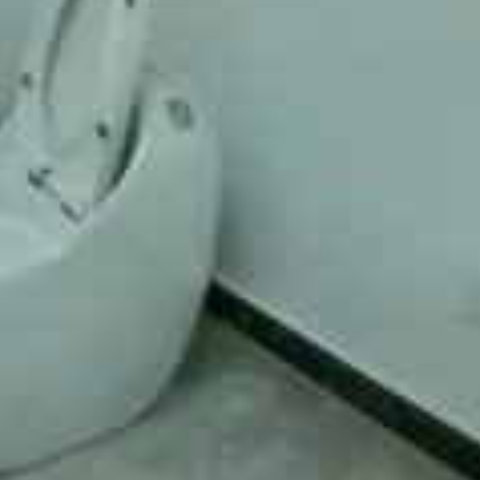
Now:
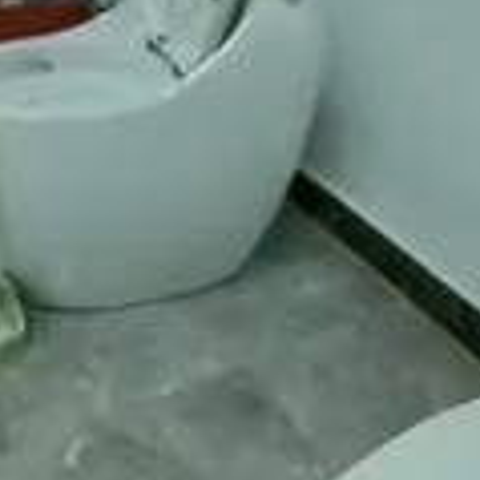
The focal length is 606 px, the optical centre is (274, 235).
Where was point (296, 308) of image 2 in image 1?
[225, 431]
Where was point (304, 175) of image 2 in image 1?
[214, 285]
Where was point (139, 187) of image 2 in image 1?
[46, 347]
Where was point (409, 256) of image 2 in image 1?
[332, 356]
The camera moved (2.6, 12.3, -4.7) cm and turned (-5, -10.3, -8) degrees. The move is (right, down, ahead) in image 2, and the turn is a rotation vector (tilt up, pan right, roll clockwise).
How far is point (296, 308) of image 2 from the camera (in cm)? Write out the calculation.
In image 1: (225, 431)
Lens distortion: too large to triangulate
Depth ≈ 116.7 cm
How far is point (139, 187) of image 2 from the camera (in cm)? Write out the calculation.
In image 1: (46, 347)
Lens distortion: too large to triangulate
Depth ≈ 91.8 cm
